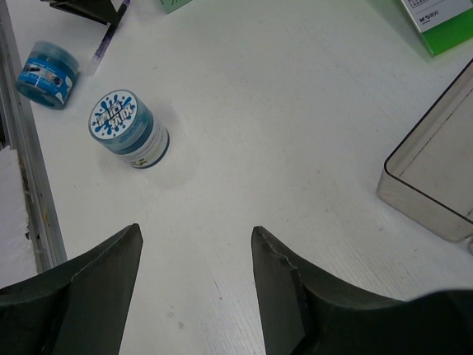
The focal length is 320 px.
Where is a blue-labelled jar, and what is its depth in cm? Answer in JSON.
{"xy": [49, 74], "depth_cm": 43.5}
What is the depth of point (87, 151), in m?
0.43
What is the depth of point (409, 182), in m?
0.28
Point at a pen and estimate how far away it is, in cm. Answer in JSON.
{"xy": [96, 59], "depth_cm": 48.8}
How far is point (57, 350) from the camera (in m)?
0.07
